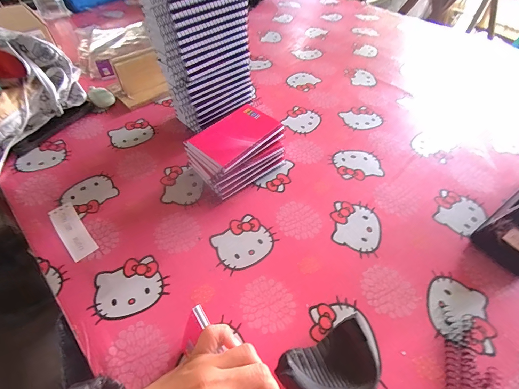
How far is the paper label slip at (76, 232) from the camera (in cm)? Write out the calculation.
Edge pixels: (57, 207), (87, 256)
Actual span: about 8.2 cm
Span in the image = sqrt((87 - 57)^2 + (256 - 207)^2) = 57 px
Focal length: about 280 px
Depth = focal length * actual span / span in the image = 280 * 8.2 / 57 = 40.3 cm
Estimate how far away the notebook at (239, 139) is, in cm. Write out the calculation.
Edge pixels: (202, 162), (271, 117)
Actual span: about 12.7 cm
Span in the image = sqrt((271 - 202)^2 + (162 - 117)^2) = 82 px
Depth = focal length * actual span / span in the image = 280 * 12.7 / 82 = 43.4 cm
